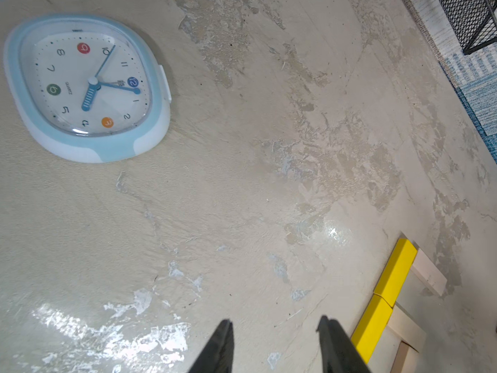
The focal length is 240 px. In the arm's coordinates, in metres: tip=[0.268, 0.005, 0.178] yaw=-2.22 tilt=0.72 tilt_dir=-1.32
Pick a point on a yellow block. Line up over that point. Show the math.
Yellow block: at (388, 288)
Spot straight below the gripper: (205, 264)
Gap right in the picture ≈ 0.247 m
Gap up in the picture ≈ -0.051 m
Picture right, in the arm's axes = (cos(yaw), sin(yaw)) = (cos(-2.22), sin(-2.22)) = (-0.605, -0.797)
Picture up, in the arm's axes = (-sin(yaw), cos(yaw)) = (0.797, -0.605)
Move = gap right * picture right + gap up * picture up = 0.247 * (-0.605, -0.797) + (-0.051) * (0.797, -0.605) = (-0.190, -0.166) m
New position = tip + move = (0.268, 0.005) + (-0.190, -0.166) = (0.078, -0.161) m
Length of the move = sqrt((-0.190)^2 + (-0.166)^2) = 0.252 m
Lined up already (within 0.02 m)? 0.252 >= 0.02, so no
